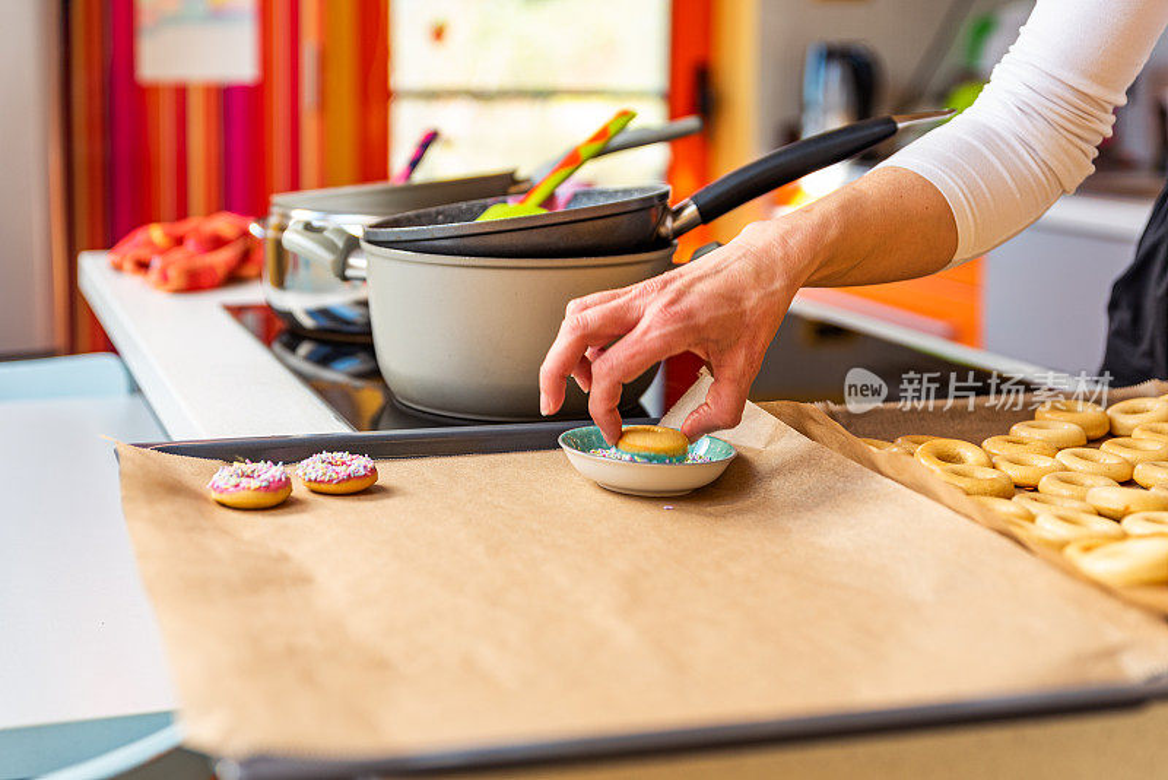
Of the glazed mini donut seen at column 1073, row 526 and the black frying pan seen at column 622, row 208, the one nearer the lens is the glazed mini donut.
The depth at the blue ceramic bowl seen at column 641, row 469 is 44.5 inches.
Measured from the camera, the spot at column 596, row 665 is 35.8 inches away.
Between the spot at column 780, row 235 and the green spatula seen at column 559, row 173, the one closer to the camera is the spot at column 780, row 235.
The camera's distance to the stainless steel pot seen at column 483, row 326 comes out to 50.8 inches.
From the lens, the spot at column 619, row 668 is about 35.7 inches away.
Seen from the camera, the spot at column 466, row 649 lies at a depth of 36.2 inches.
